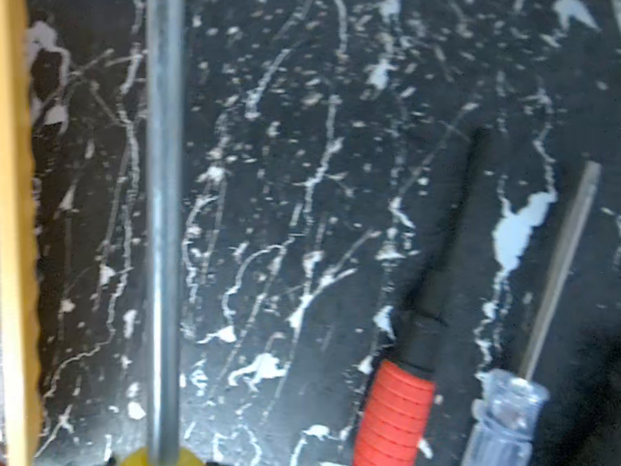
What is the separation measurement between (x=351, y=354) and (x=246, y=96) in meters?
0.099

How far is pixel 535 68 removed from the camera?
0.656ft

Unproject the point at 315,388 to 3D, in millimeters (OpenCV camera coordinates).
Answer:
(-1, 55, 208)

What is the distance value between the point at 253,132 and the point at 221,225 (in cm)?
3.6

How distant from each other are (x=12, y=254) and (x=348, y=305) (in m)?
0.124

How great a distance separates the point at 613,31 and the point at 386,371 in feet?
0.425

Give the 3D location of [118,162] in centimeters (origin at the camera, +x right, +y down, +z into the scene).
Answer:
(-7.7, -2.6, 19.4)

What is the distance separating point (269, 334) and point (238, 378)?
21 mm

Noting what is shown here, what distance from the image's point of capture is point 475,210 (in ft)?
0.670

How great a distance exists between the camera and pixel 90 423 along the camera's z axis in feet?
0.672

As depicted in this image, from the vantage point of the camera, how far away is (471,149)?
202mm

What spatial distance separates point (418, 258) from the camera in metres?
0.206

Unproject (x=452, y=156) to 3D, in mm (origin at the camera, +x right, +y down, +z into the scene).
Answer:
(47, -26, 202)

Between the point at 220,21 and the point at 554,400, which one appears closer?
the point at 220,21

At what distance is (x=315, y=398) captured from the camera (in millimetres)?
209

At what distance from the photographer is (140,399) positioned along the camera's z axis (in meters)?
0.205

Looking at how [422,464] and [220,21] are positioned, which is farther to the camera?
[422,464]

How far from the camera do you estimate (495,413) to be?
0.205 metres

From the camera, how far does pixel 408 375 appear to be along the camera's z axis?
0.636 ft
